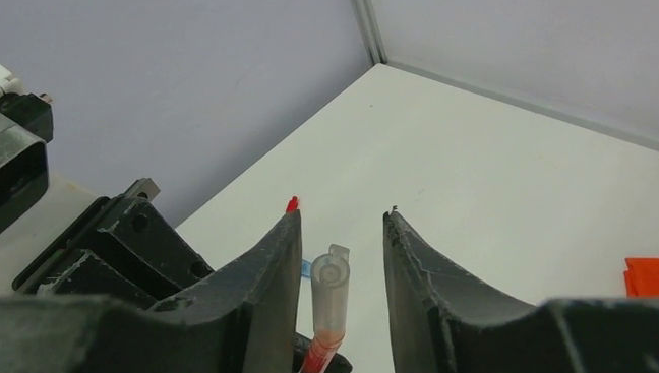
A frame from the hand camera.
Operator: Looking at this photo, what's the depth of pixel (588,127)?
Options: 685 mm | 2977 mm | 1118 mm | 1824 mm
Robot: 685 mm
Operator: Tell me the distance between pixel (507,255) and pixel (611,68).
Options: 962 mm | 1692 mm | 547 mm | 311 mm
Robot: 311 mm
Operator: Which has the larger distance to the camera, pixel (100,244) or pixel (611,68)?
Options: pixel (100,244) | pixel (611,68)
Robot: pixel (611,68)
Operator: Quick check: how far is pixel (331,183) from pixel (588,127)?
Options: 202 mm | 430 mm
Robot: 430 mm
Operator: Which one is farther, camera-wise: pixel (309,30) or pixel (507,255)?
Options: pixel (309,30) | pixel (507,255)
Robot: pixel (309,30)
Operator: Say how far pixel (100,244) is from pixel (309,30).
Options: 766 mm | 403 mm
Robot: 766 mm
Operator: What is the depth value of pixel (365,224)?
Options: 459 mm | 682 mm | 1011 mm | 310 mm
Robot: 682 mm
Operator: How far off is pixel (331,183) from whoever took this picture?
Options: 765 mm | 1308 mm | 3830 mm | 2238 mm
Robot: 765 mm
